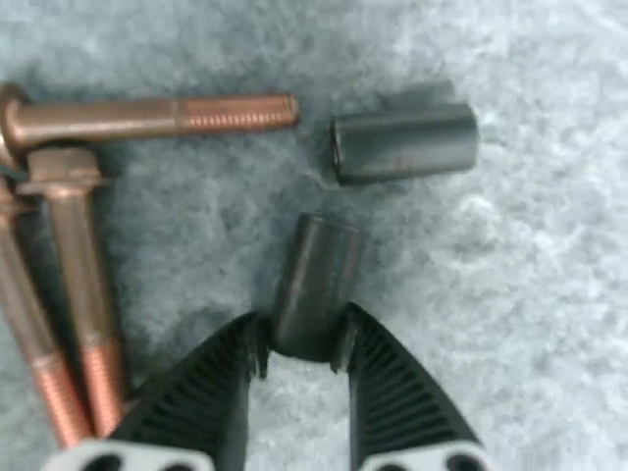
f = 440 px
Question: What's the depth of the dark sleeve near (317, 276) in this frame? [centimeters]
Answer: It's roughly 11 cm from the lens.

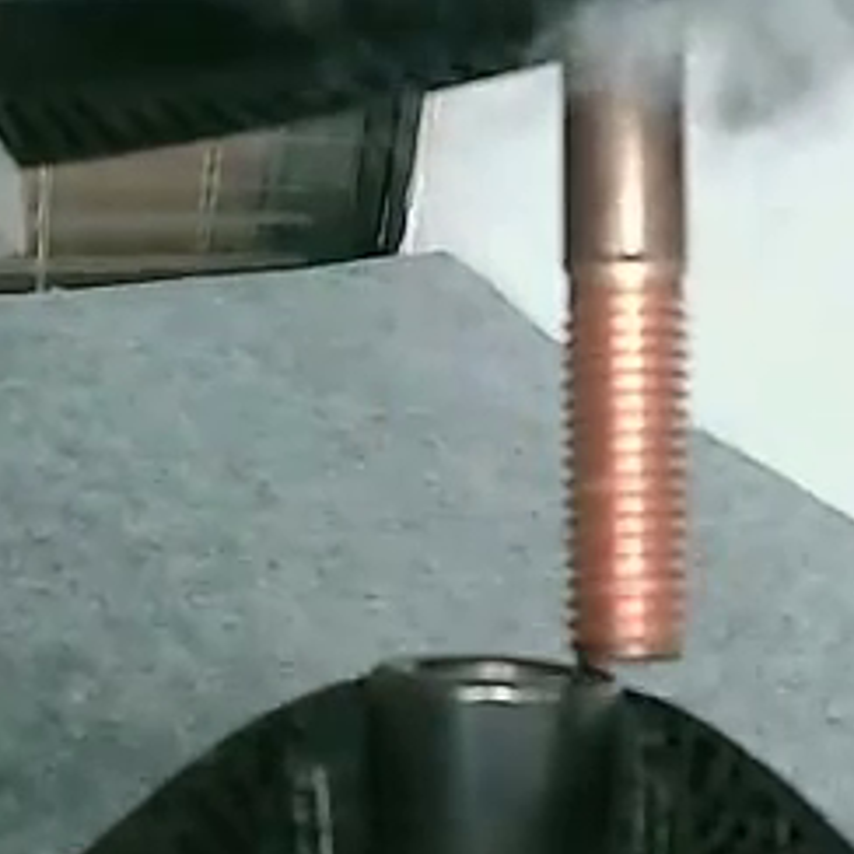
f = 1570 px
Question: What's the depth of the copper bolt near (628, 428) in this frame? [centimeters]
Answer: It's roughly 13 cm from the lens.

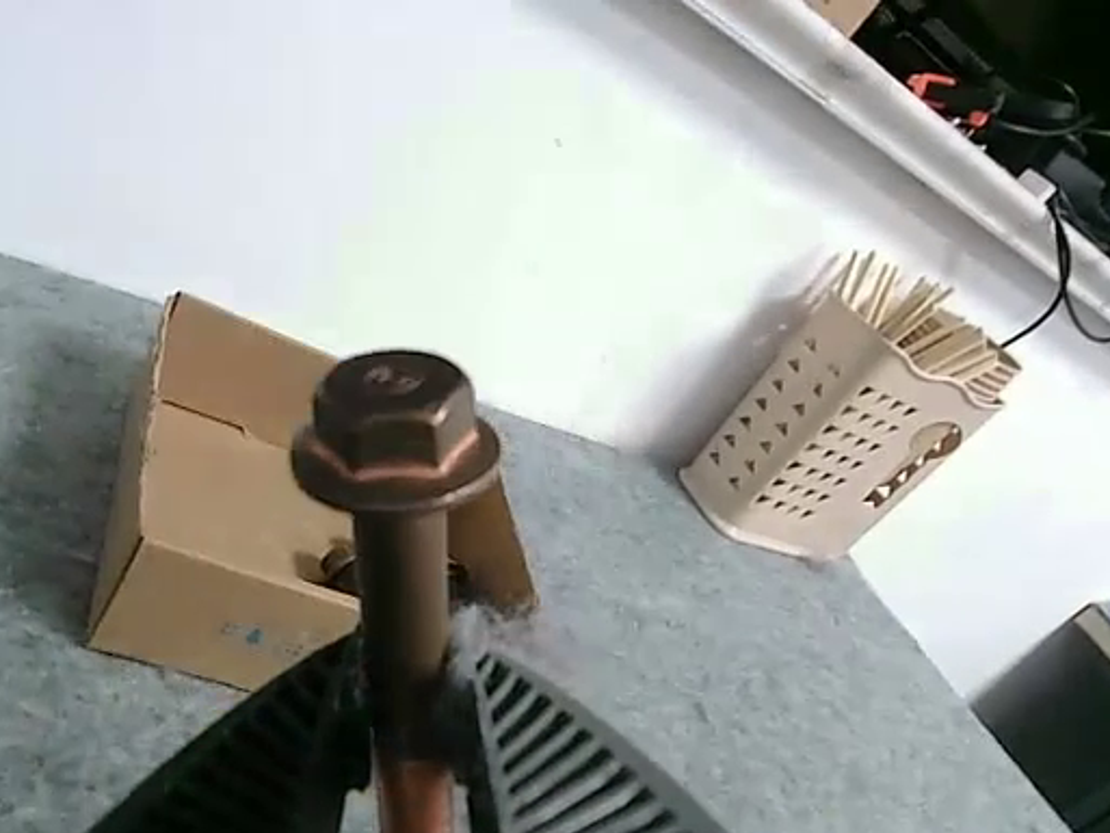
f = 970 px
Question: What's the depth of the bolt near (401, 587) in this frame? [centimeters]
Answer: It's roughly 10 cm from the lens.

